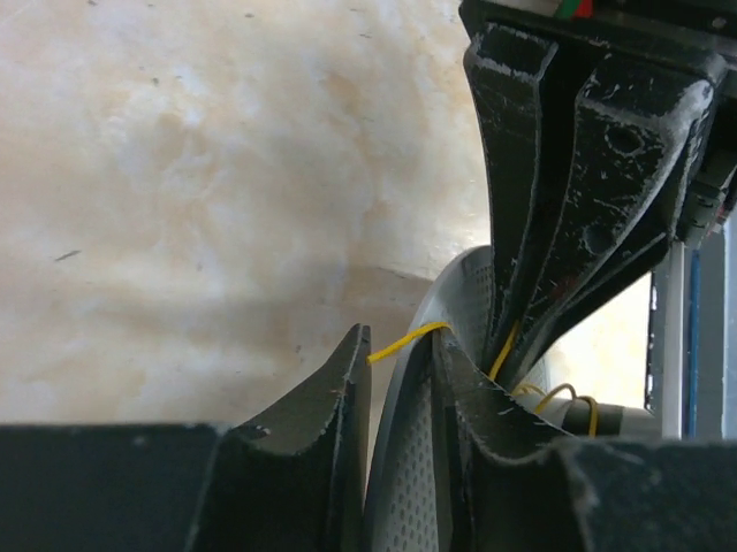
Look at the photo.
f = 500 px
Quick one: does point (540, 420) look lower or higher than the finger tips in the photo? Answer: lower
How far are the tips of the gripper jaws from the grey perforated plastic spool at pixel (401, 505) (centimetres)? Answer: 4.5
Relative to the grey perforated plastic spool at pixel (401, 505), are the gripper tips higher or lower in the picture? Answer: higher
